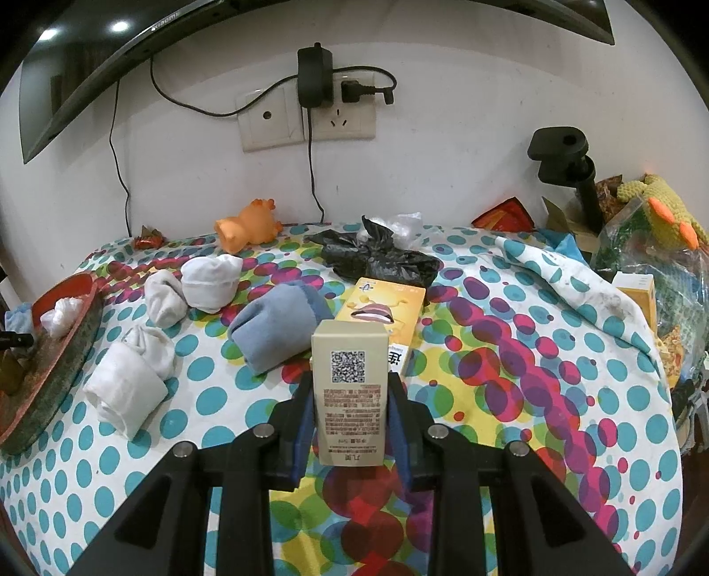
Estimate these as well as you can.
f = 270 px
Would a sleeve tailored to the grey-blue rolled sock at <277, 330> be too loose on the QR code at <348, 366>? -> yes
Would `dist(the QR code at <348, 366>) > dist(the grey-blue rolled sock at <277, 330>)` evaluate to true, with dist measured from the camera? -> no
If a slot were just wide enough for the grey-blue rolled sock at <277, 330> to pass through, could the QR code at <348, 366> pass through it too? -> yes
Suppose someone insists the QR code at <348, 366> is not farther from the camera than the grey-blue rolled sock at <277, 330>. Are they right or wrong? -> right
